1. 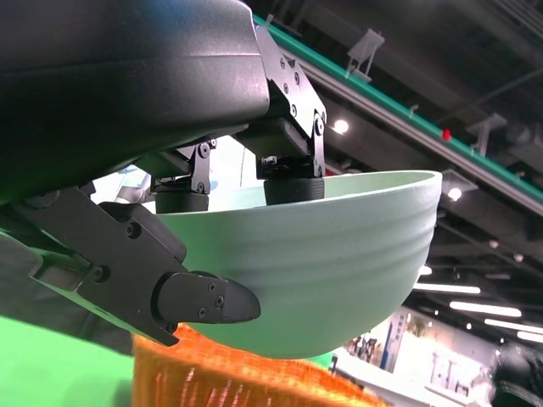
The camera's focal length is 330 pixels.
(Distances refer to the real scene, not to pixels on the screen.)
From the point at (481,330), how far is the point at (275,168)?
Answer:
approx. 6941 millimetres
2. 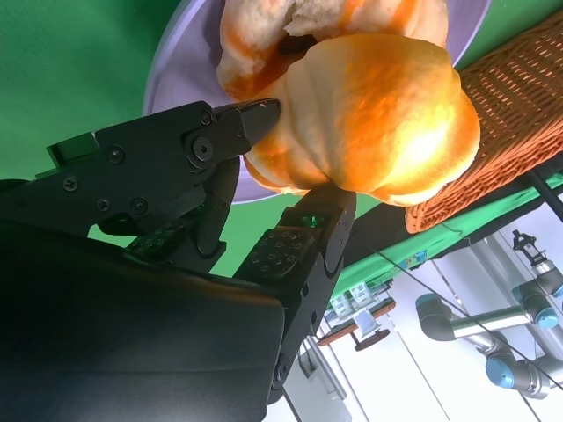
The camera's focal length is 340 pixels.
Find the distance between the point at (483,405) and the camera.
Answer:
approx. 1470 millimetres
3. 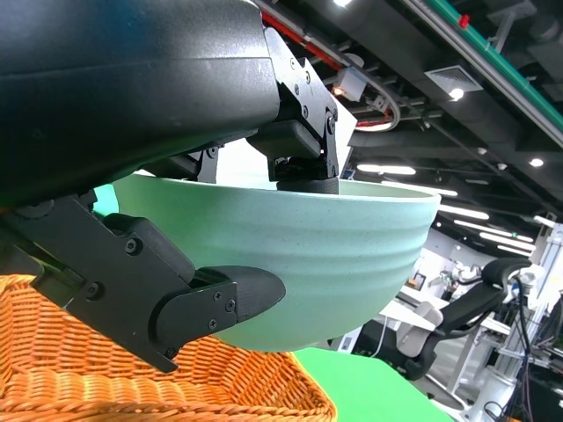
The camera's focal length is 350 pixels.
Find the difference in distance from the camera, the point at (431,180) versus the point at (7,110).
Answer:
approx. 6181 millimetres
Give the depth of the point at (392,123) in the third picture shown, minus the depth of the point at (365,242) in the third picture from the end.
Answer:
5465 millimetres
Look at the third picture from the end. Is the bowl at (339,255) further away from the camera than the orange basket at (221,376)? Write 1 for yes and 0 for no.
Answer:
0
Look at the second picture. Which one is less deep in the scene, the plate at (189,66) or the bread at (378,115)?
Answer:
the bread
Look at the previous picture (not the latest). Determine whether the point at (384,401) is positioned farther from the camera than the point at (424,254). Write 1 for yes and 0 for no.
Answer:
1
